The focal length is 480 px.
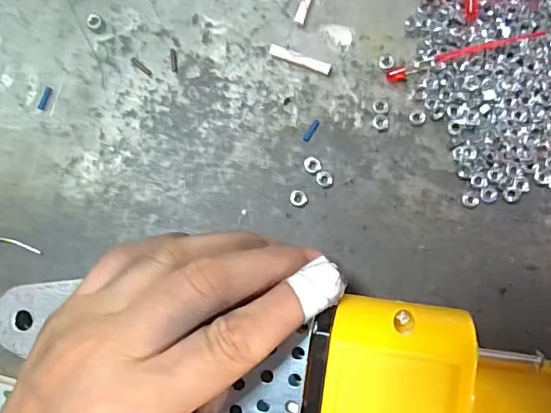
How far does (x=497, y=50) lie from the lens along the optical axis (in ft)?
0.67

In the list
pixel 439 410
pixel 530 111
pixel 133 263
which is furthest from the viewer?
pixel 530 111

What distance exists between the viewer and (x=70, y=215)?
21.7cm

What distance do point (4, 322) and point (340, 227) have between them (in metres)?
0.14

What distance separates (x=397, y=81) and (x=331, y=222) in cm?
6.9

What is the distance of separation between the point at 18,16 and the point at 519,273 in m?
0.25

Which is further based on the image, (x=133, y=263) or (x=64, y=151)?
(x=64, y=151)

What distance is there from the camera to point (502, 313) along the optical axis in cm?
19.9

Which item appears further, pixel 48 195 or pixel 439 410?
pixel 48 195

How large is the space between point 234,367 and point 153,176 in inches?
4.07

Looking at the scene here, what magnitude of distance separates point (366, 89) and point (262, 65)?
0.155ft

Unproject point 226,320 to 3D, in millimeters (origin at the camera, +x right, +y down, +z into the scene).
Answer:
(-15, 36, 151)

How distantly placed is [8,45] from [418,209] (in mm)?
195

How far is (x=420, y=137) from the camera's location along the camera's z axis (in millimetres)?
212

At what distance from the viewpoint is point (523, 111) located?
204mm

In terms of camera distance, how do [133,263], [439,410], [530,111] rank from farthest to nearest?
1. [530,111]
2. [133,263]
3. [439,410]

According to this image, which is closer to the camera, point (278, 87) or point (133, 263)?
point (133, 263)

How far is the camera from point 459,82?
0.680ft

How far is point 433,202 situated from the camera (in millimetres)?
208

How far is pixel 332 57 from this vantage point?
218 millimetres

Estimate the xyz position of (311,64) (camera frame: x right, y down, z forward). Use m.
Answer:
(0.016, -0.062, 0.217)

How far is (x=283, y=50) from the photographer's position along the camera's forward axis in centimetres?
21.8

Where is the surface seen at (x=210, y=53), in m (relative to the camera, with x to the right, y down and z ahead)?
(-0.028, -0.067, 0.222)
